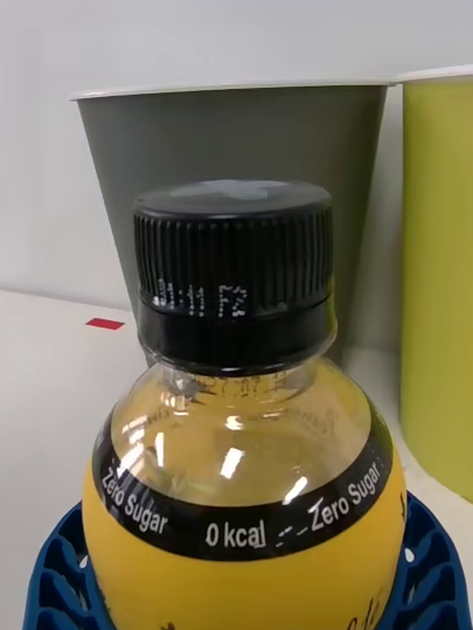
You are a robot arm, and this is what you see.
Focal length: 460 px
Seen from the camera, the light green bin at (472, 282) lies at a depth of 21.8 cm.
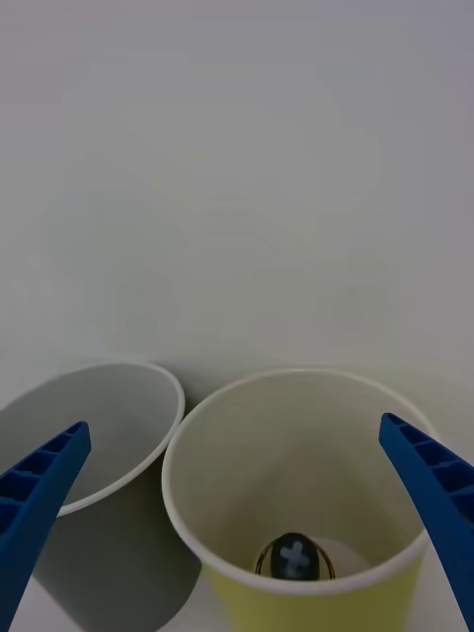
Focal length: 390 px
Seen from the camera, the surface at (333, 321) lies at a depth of 36.6 cm.
